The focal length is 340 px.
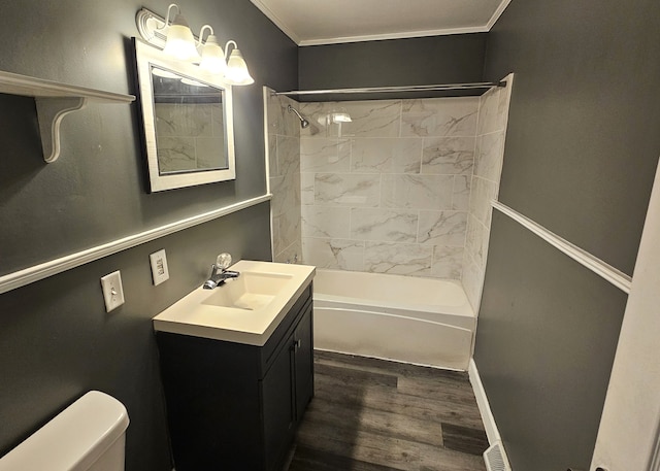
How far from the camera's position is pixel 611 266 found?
93 cm

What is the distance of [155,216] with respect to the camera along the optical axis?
1.38 metres

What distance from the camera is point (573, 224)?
3.74 ft

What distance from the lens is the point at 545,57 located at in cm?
147

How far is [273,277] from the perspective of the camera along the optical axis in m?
1.88

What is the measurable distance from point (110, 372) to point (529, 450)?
5.47ft

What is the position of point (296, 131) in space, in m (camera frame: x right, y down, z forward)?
(-0.30, -0.92, 3.02)

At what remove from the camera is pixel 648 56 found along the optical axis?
32.7 inches

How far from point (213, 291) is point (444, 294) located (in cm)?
210

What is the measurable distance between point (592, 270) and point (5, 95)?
1653 mm

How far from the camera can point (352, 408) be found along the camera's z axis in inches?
82.9

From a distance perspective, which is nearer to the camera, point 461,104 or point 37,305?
point 37,305

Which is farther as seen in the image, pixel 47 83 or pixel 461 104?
pixel 461 104

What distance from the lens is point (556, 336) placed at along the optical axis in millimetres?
1224

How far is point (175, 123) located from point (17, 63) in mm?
599

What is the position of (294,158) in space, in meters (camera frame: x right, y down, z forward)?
(-0.31, -0.68, 2.99)

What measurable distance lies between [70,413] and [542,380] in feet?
5.33

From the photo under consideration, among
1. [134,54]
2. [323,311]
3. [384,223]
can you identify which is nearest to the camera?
[134,54]

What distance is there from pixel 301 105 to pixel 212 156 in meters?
1.58

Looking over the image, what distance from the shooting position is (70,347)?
1.06 m

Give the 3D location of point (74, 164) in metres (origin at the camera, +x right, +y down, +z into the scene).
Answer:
(-0.78, -0.22, 1.04)

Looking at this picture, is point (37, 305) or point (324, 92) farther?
point (324, 92)

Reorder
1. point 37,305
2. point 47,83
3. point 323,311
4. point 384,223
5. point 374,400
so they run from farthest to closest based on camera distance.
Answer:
1. point 384,223
2. point 323,311
3. point 374,400
4. point 37,305
5. point 47,83
